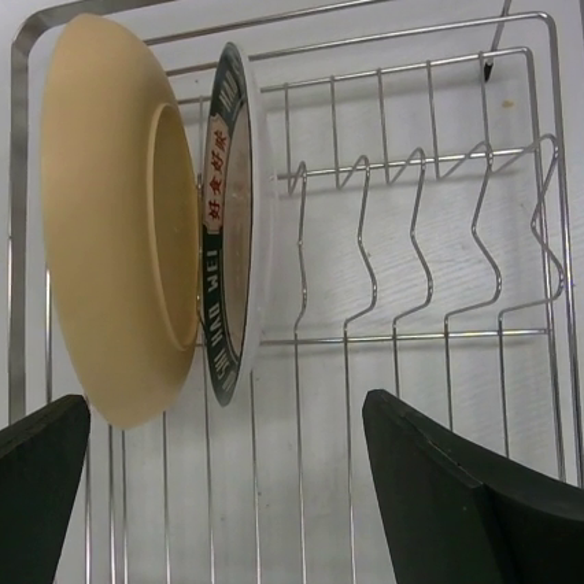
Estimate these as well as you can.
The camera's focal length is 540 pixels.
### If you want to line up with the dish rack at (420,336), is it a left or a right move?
right

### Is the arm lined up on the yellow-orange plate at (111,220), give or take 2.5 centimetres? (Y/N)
N

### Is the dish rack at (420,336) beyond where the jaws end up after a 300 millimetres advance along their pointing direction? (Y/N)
N

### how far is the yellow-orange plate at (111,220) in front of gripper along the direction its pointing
around 7.6 centimetres

